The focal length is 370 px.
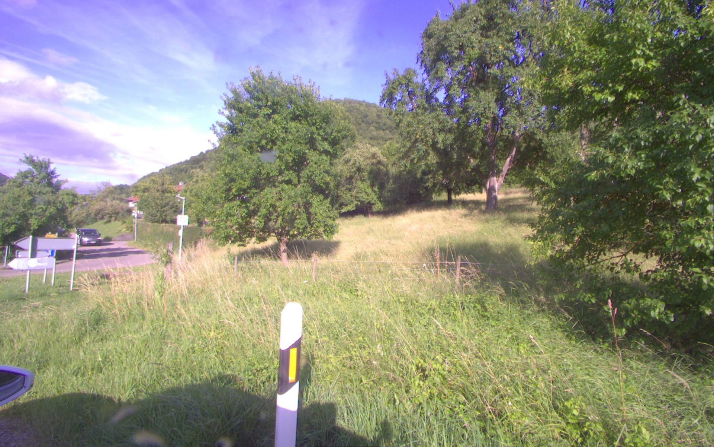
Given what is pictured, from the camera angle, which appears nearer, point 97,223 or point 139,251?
point 139,251

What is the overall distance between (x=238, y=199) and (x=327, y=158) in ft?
12.1

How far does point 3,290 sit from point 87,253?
25.5 m

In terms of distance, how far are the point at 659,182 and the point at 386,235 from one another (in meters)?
19.1

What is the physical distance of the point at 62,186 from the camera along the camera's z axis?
2493cm

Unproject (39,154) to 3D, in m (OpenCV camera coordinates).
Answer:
(-20.84, -4.76, 23.96)

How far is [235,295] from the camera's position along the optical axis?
23.7 feet

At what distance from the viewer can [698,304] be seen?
4.29m

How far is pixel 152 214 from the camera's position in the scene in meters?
46.4

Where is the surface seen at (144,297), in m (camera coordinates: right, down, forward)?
(-3.94, 1.19, 6.75)

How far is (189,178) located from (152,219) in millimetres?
23822

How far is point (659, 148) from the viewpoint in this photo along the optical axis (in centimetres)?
372

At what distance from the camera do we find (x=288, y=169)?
13.8 m

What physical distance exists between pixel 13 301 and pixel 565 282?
1097 cm

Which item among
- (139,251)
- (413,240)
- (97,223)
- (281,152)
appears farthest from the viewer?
(97,223)

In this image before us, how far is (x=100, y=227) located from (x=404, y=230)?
61.1m

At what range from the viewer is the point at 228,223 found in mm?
13221

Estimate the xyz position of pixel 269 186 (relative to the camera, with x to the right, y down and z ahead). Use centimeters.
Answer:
(-327, -156, 1360)

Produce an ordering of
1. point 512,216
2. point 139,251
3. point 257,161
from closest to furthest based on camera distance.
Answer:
1. point 257,161
2. point 512,216
3. point 139,251

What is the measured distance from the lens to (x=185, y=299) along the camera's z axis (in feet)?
24.2

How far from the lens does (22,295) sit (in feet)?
29.8

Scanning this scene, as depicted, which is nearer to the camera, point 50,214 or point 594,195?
point 594,195

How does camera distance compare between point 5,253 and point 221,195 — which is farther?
point 5,253
